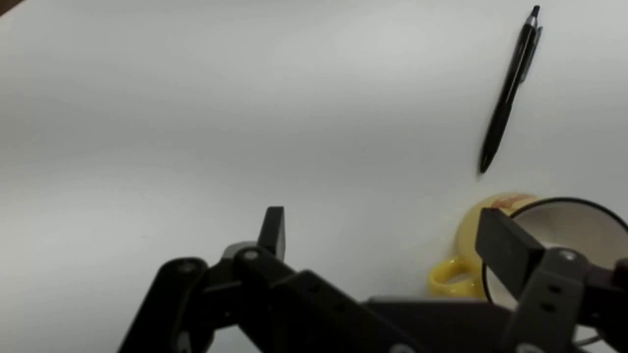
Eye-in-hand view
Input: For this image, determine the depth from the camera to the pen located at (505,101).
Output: 29.9 centimeters
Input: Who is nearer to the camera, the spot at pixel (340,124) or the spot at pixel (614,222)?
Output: the spot at pixel (614,222)
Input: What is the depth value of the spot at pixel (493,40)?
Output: 30.2 centimeters
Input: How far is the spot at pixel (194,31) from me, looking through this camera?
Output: 33.3 centimeters
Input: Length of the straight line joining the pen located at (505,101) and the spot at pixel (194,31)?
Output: 28.1 centimeters
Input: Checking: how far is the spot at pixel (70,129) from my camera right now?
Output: 35.5 centimeters
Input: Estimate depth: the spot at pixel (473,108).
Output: 30.7 centimeters
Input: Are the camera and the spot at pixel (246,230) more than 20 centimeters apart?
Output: yes
